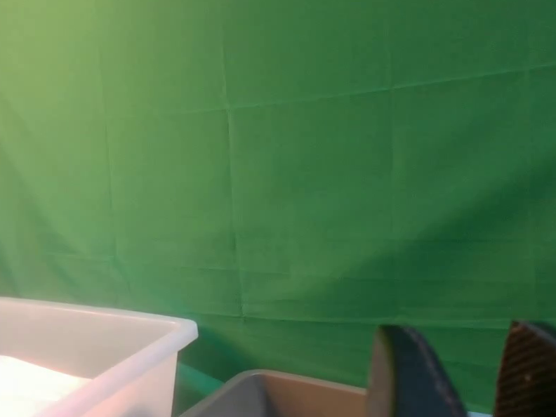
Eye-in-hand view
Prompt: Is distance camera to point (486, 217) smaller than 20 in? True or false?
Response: False

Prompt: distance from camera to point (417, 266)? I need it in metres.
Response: 0.676 m

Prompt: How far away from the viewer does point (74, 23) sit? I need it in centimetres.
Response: 81.8 cm

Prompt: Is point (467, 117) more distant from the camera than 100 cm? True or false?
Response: False

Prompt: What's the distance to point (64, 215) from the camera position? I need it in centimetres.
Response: 87.8 cm

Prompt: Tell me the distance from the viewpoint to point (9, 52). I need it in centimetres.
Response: 87.6 cm

